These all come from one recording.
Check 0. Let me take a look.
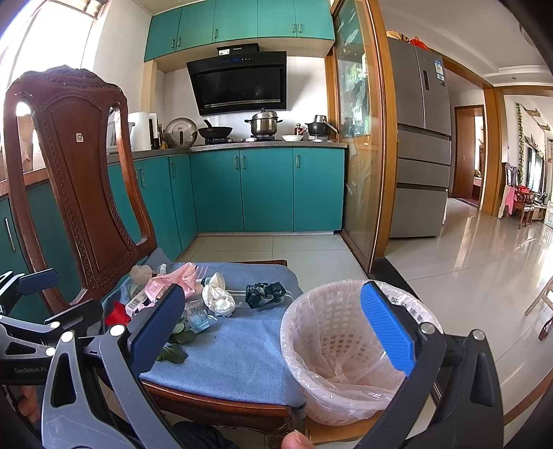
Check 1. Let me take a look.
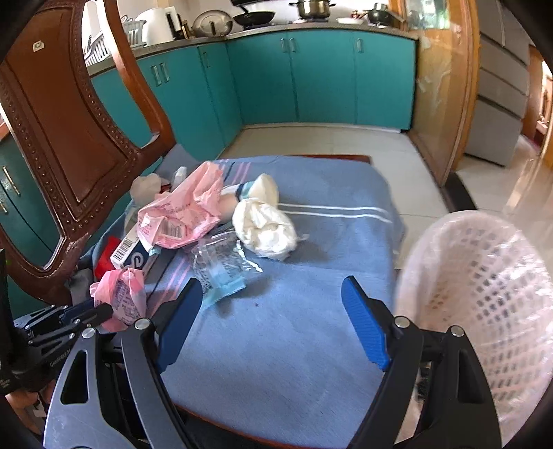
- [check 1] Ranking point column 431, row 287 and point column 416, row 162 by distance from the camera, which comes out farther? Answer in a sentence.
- When point column 431, row 287 and point column 416, row 162 are compared by camera distance, the farther is point column 416, row 162.
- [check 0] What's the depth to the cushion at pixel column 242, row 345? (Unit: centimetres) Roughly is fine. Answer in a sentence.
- From the lens, the cushion at pixel column 242, row 345 is about 32 centimeters away.
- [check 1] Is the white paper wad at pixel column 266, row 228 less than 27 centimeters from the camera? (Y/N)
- Y
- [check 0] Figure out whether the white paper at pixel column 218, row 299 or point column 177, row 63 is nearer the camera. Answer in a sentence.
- Comparing how far point column 177, row 63 and the white paper at pixel column 218, row 299 are from the camera, the nearer is the white paper at pixel column 218, row 299.
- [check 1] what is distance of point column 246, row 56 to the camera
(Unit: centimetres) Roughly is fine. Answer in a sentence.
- Relative to the camera, point column 246, row 56 sits at a depth of 110 centimeters.
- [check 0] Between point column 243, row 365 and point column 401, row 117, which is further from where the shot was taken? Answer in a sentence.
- For point column 401, row 117 versus point column 243, row 365, the deeper object is point column 401, row 117.
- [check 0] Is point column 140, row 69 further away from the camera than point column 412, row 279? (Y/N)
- Y
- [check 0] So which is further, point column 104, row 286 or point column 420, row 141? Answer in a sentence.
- When point column 104, row 286 and point column 420, row 141 are compared by camera distance, the farther is point column 420, row 141.
